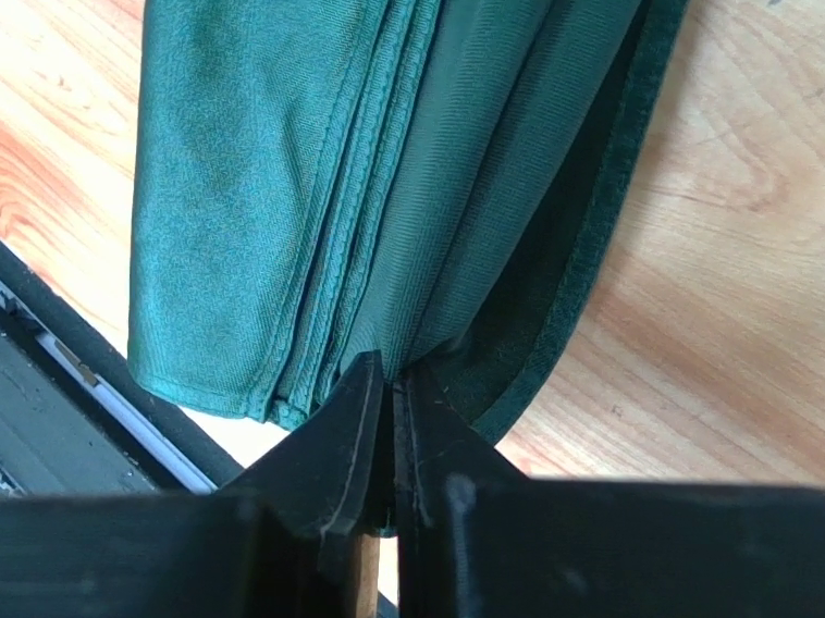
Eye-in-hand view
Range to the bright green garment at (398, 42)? 175 millimeters
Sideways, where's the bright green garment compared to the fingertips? Right by 3 millimeters
